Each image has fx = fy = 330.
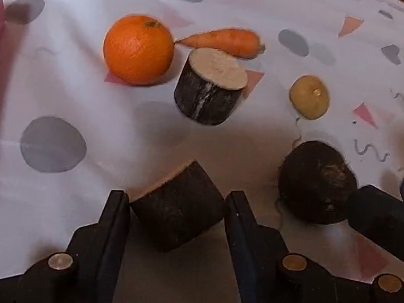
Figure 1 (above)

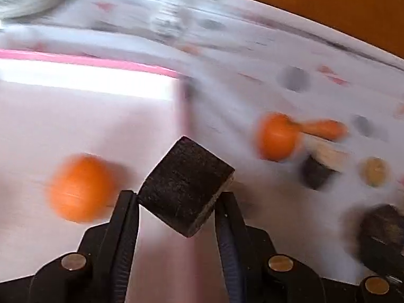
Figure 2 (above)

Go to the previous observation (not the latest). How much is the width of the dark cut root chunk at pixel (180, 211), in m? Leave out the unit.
0.030
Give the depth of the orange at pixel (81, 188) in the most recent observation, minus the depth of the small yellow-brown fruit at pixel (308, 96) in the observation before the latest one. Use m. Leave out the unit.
-0.026
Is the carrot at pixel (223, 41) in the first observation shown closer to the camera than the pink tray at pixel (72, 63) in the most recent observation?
Yes.
